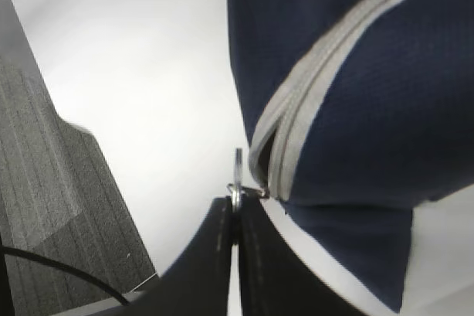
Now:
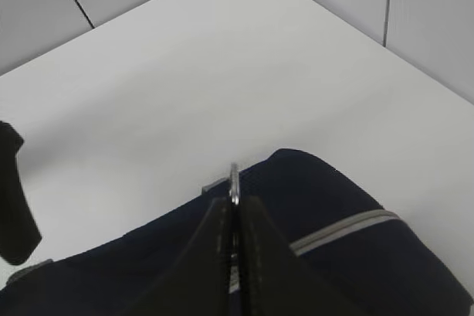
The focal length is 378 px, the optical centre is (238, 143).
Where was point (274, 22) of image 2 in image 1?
out of view
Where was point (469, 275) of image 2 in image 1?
out of view
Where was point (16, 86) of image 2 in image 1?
out of view
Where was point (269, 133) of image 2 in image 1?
out of view
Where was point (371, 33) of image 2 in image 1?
out of view
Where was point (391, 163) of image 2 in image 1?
out of view
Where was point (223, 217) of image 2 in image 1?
on the gripper
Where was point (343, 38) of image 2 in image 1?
out of view
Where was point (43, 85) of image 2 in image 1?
out of view
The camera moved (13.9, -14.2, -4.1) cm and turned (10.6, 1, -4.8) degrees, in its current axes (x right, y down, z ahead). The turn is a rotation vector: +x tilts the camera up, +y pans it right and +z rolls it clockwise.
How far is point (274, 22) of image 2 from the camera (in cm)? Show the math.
Same point in image 1: out of view, so can't triangulate
Depth ≈ 61.8 cm
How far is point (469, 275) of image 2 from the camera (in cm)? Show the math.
Same point in image 1: out of view, so can't triangulate
Depth ≈ 31.7 cm
